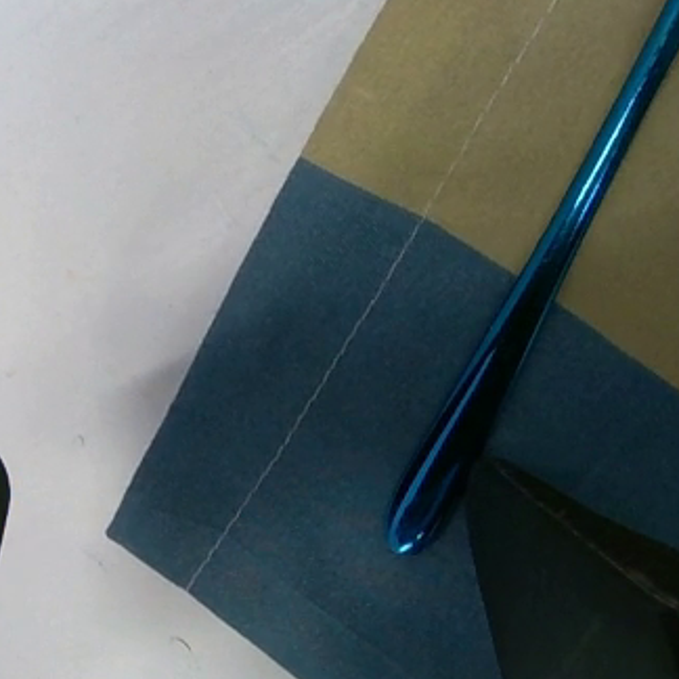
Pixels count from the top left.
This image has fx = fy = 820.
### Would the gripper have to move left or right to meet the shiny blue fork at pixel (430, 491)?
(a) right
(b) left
a

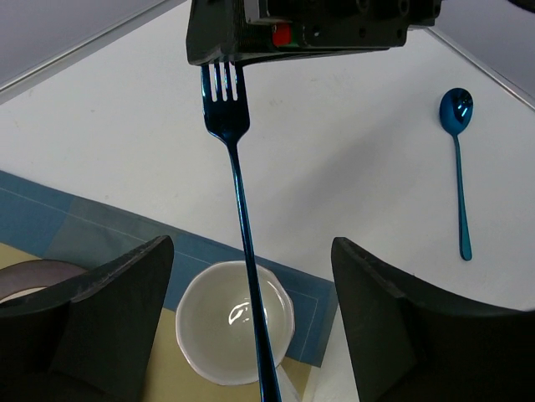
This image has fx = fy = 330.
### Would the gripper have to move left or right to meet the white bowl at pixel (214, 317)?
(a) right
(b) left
b

